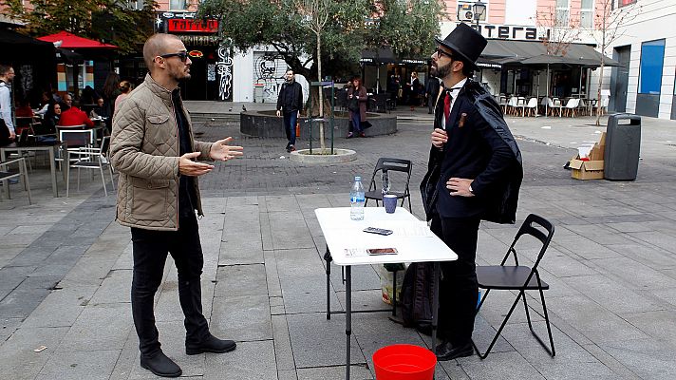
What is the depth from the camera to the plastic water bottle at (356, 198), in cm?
437.9
